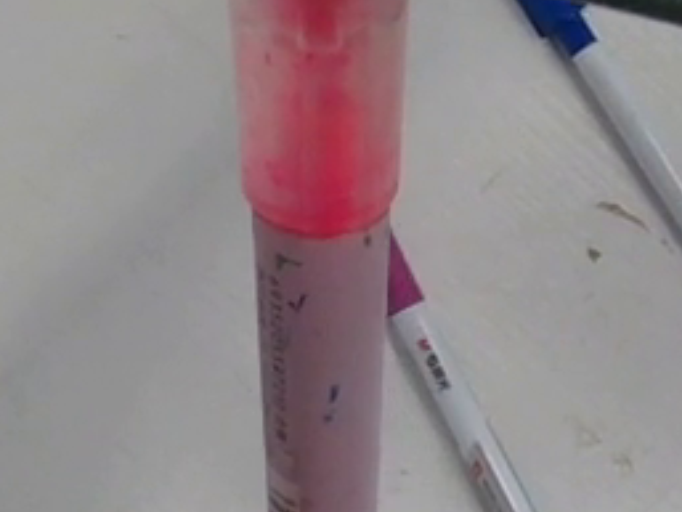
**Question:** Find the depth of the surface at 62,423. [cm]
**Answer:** approx. 28.5 centimeters

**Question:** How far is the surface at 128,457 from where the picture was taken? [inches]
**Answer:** approx. 11.3 inches

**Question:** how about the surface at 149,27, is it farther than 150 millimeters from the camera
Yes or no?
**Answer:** yes

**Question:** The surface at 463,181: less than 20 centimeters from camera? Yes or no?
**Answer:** no

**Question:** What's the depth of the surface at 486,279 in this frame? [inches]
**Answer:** approx. 12.7 inches

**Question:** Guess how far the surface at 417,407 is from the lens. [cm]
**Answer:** approx. 30.7 centimeters

